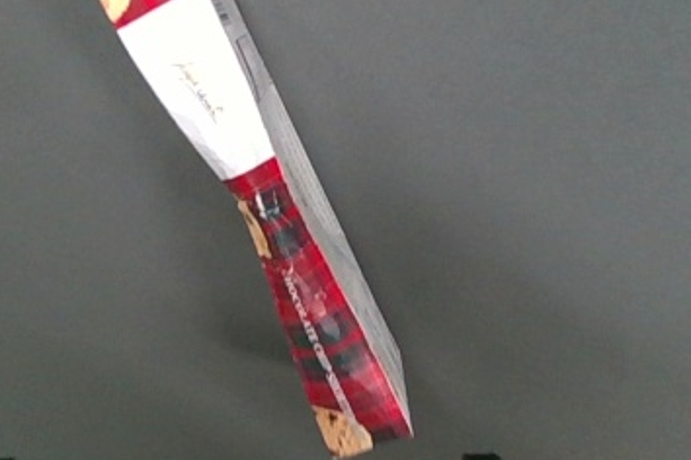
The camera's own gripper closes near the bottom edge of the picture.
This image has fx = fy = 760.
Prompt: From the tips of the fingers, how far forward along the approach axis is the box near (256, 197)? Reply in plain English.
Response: The forward offset of the box near (256, 197) from the gripper's fingertips along the gripper's pointing direction is 15.1 cm.

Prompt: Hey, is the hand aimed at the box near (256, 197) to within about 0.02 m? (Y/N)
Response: N

